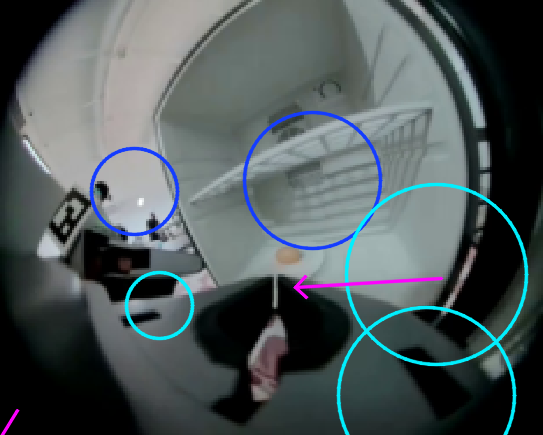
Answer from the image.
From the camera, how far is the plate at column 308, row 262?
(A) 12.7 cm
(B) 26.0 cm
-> B
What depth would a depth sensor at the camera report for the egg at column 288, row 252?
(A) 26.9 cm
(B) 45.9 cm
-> A
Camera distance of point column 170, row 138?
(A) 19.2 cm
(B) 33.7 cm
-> A
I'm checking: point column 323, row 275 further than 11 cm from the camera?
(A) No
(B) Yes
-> B
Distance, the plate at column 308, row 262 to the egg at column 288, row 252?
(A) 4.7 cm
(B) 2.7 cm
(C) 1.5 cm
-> A
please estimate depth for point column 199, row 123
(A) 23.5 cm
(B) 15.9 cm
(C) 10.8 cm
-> A
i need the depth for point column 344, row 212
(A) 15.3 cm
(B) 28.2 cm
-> B
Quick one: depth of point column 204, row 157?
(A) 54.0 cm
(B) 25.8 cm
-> B
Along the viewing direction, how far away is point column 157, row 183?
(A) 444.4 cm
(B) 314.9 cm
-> B
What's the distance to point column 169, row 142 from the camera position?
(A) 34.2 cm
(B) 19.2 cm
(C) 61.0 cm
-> B
